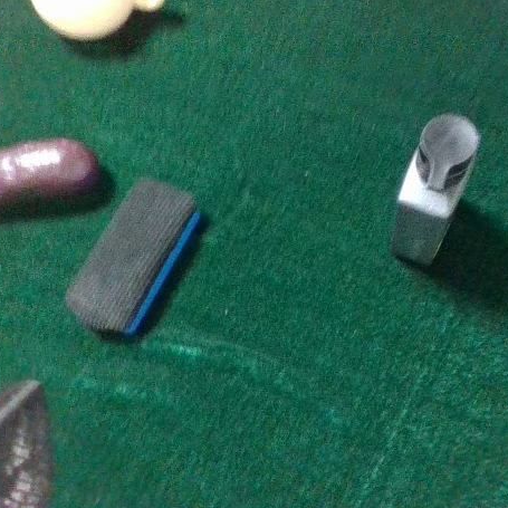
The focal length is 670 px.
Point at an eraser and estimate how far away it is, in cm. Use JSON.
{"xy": [134, 255], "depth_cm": 49.7}
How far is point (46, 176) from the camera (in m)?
0.51
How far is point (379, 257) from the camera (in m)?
0.51
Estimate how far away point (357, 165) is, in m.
0.53
